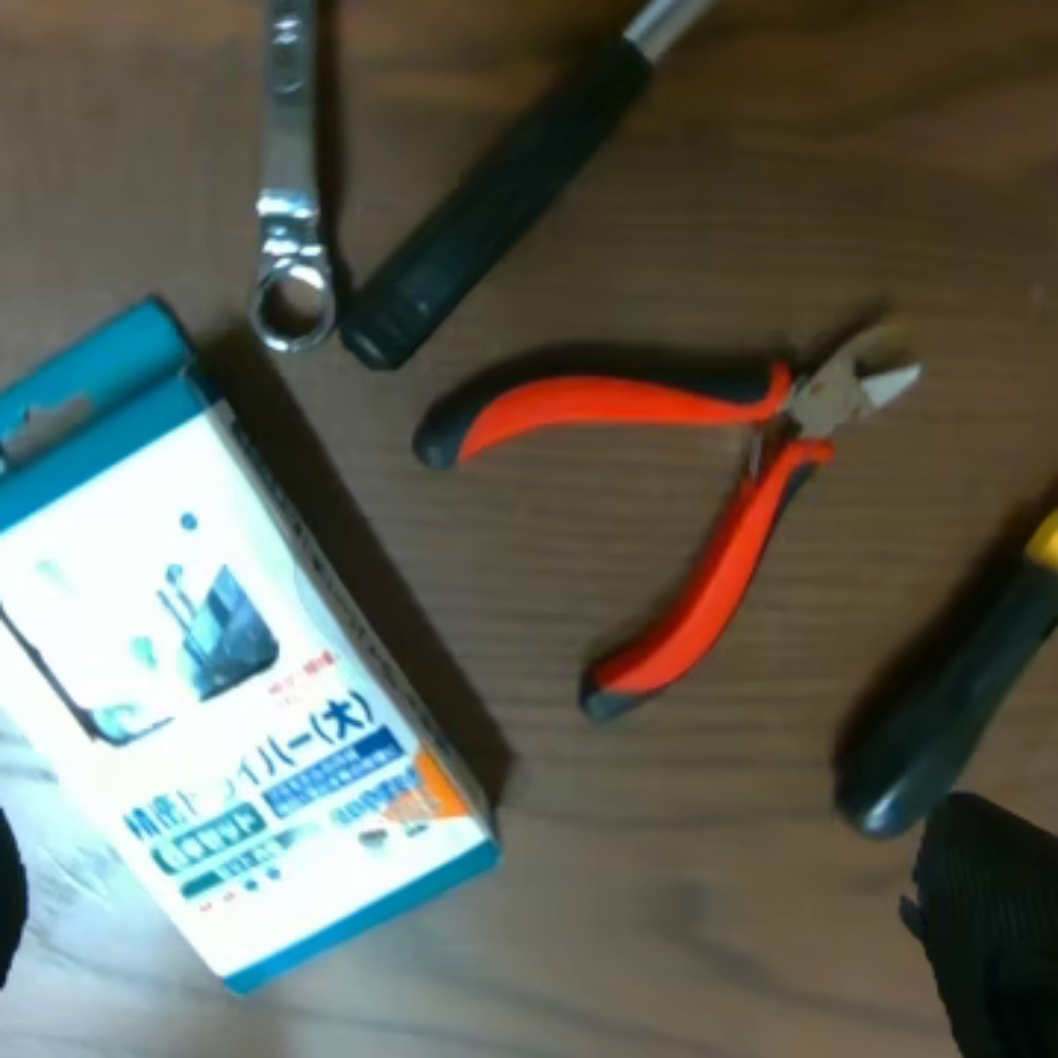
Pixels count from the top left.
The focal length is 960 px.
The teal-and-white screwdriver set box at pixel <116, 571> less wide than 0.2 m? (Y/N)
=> Y
